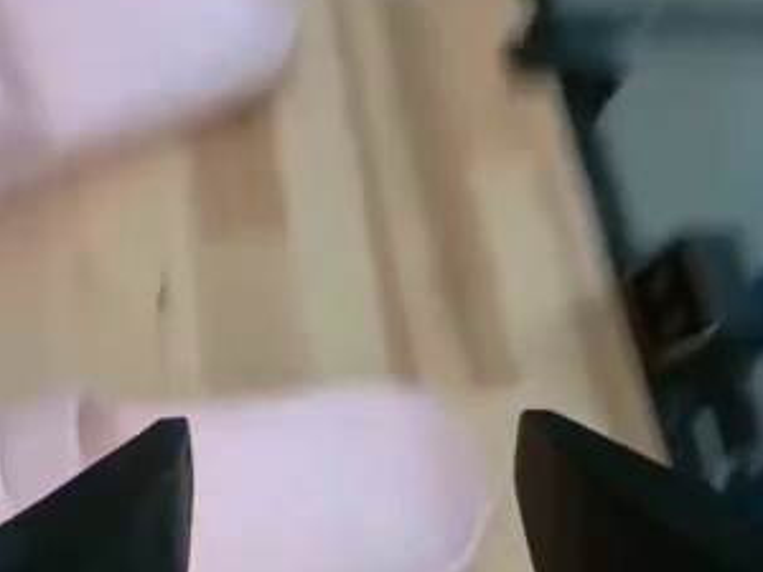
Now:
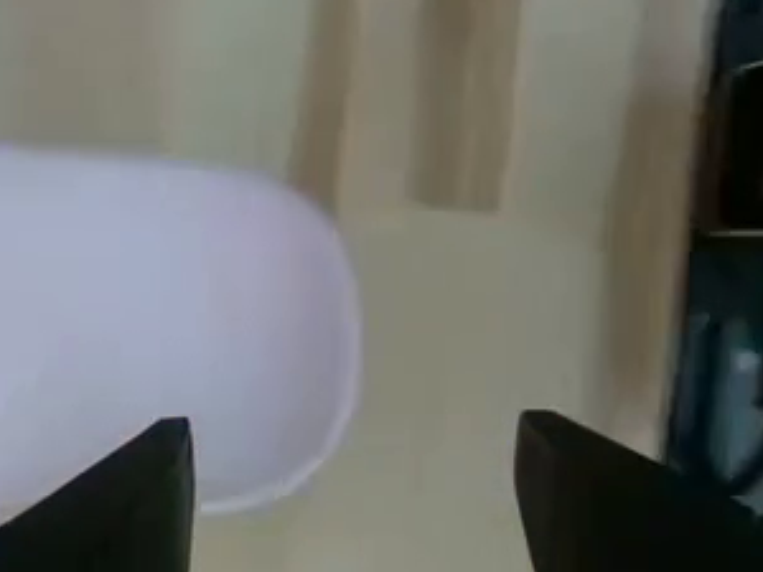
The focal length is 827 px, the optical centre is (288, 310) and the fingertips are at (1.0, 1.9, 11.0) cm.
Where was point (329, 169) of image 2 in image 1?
[415, 377]
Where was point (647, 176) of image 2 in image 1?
[602, 347]
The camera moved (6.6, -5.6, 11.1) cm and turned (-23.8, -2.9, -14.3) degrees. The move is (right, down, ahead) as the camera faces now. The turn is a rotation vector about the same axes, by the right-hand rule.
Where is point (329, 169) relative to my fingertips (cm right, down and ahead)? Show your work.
Same point in image 1: (415, 377)
Lens distortion: small
Without the rotation = (415, 377) rotated by (23.8, 2.9, 14.3) degrees = (488, 63)
Shift in x = 488 - 329 = 159 px
Pixels from centre = 488 - 288 = 200 px
Depth = (focal length × move right - pixels from centre × move ahead) / shift = (827 × 6.6 - 200 × 11.1) / 159 = (5458.2 - 2220) / 159 = 3238.2 / 159 = 20.4 cm
Right of the camera = (x - centre x) × depth / focal length = (329 - 288) × 20.4 / 827 = 1.0 cm
Down from the camera = (y - centre y) × depth / focal length = (169 - 310) × 20.4 / 827 = -3.5 cm
From the fingertips = (right, down, depth) - fingertips = (1.0, -3.5, 20.4) - (1.0, 1.9, 11.0) = (0.0, -5.4, 9.4) cm
Between the fingers? no
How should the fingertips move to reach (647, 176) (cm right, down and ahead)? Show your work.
Same point in image 1: (602, 347)
Lens distortion: small
Without the rotation = (602, 347) rotated by (23.8, 2.9, 14.3) degrees = (693, 81)
Shift in y = 81 - 176 = -95 px
Pixels from centre = 81 - 310 = -229 px
Depth = (focal length × move down - pixels from centre × move ahead) / shift = (827 × (-5.6) - (-229) × 11.1) / (-95) = (-4631.2 - (-2541.9)) / (-95) = -2089.3 / (-95) = 22.0 cm
Right of the camera = (x - centre x) × depth / focal length = (647 - 288) × 22.0 / 827 = 9.6 cm
Down from the camera = (y - centre y) × depth / focal length = (176 - 310) × 22.0 / 827 = -3.6 cm
From the fingertips = (right, down, depth) - fingertips = (9.6, -3.6, 22.0) - (1.0, 1.9, 11.0) = (8.6, -5.5, 11.0) cm
Between the fingers? no
